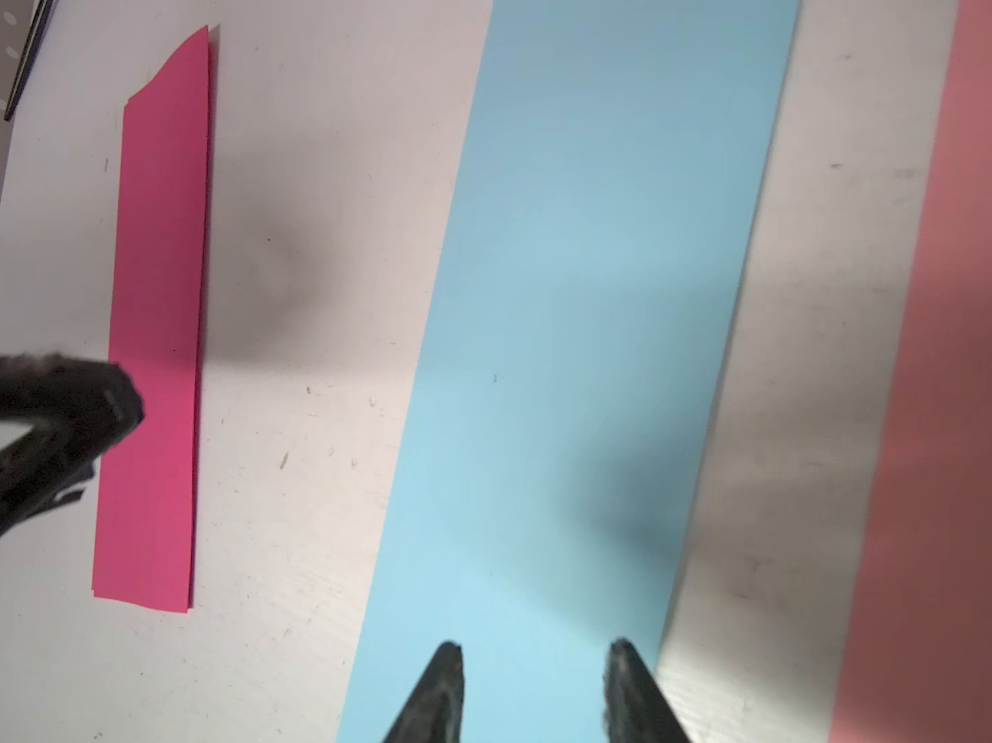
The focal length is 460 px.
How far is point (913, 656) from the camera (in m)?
0.103
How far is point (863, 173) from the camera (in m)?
0.116
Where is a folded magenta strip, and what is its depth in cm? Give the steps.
Pixel: (154, 353)
Edge pixels: (141, 606), (165, 63)
Span in pixels = √((165 − 141)² + (606 − 63)²) = 544 px
Physical span ≈ 30.0 cm
Depth = focal length × physical span ÷ span in pixels = 460 × 30.0 ÷ 544 = 25.4 cm
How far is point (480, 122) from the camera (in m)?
0.171
